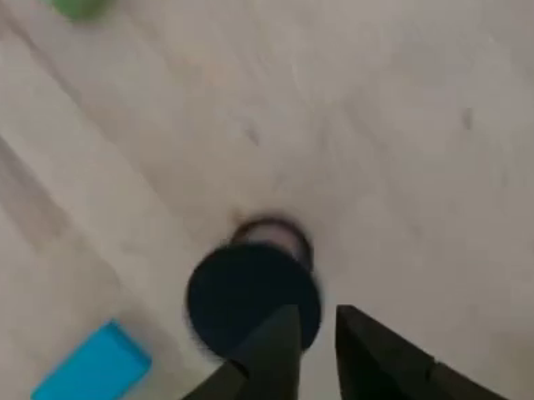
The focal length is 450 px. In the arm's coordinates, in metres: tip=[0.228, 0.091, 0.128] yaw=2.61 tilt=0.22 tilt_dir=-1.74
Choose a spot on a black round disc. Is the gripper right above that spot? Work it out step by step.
Black round disc: pixel (247, 280)
Where the gripper would land: (312, 282)
Offset right in the picture: about -0.022 m
Offset up in the picture: about 0.001 m
Picture right, in the arm's axes = (cos(yaw), sin(yaw)) = (cos(2.61), sin(2.61)) = (-0.862, 0.507)
Picture up, in the arm's axes = (-sin(yaw), cos(yaw)) = (-0.507, -0.862)
Move = offset right * picture right + offset up * picture up = -0.022 * (-0.862, 0.507) + 0.001 * (-0.507, -0.862) = (0.018, -0.012) m
New position = tip + move = (0.228, 0.091) + (0.018, -0.012) = (0.246, 0.079) m
Length of the move = sqrt(0.018^2 + (-0.012)^2) = 0.022 m
Lined up (within 0.02 m)? 0.022 >= 0.02, so no
